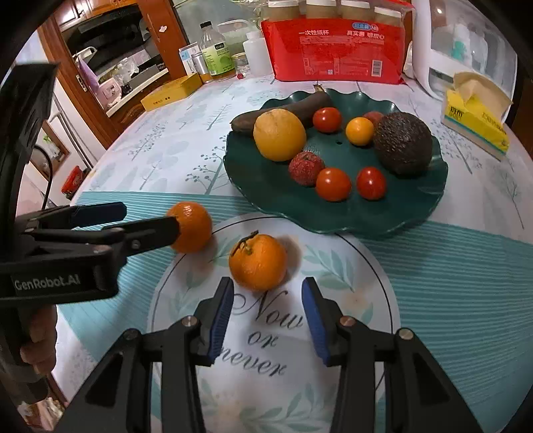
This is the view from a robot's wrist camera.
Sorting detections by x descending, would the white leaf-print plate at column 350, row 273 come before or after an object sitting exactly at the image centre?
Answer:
before
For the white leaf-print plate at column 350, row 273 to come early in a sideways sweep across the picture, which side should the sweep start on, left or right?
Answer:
right
